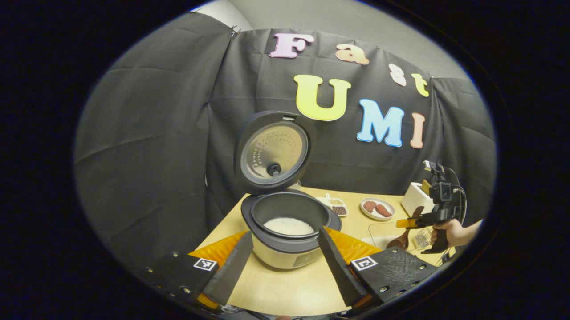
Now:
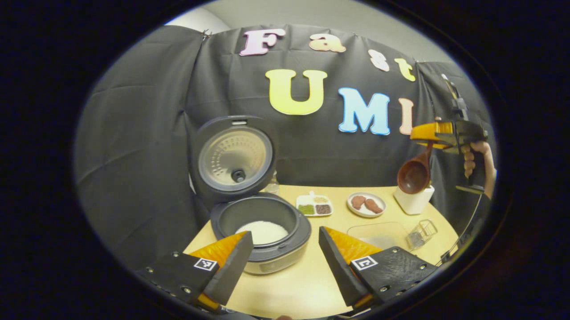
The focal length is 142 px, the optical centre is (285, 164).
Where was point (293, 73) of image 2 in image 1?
[320, 80]
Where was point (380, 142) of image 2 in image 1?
[392, 154]
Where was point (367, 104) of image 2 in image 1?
[383, 116]
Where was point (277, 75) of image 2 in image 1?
[305, 80]
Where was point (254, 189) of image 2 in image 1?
[284, 185]
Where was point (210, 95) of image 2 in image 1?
[237, 92]
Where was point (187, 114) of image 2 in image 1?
[211, 107]
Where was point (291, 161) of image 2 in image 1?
[309, 163]
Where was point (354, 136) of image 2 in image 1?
[370, 145]
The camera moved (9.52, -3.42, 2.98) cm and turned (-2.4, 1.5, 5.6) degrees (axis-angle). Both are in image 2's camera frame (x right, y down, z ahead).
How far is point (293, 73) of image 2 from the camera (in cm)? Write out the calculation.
Match in image 1: (320, 80)
Lens distortion: too large to triangulate
Estimated depth ≈ 68.3 cm
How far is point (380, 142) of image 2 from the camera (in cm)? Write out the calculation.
Match in image 1: (392, 154)
Lens distortion: too large to triangulate
Estimated depth ≈ 79.6 cm
